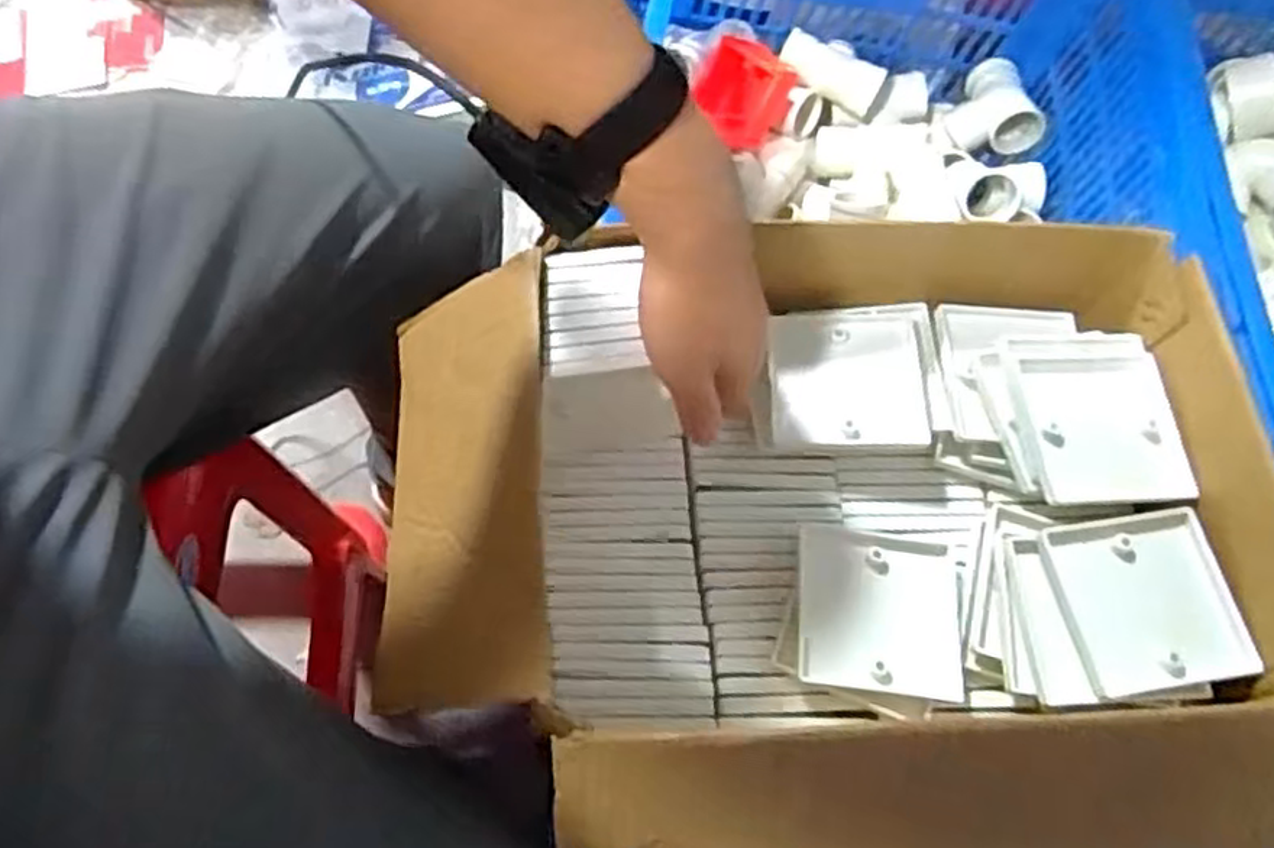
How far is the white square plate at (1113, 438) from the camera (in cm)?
50.1
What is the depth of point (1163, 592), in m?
0.46
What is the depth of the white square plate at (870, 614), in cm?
49.2
